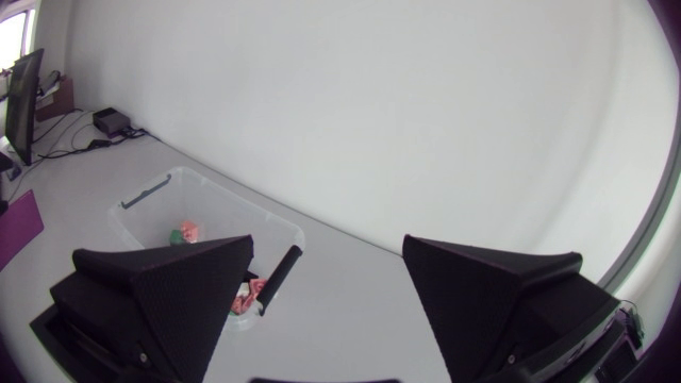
* **the box located at (x=279, y=233) observed depth:** 0.37m
* **farther target (the surface at (x=448, y=320), the surface at (x=327, y=83)):** the surface at (x=327, y=83)
* **line length the surface at (x=327, y=83) to the box located at (x=279, y=233):** 0.34m
* **distance from camera to the surface at (x=128, y=188):** 0.51m
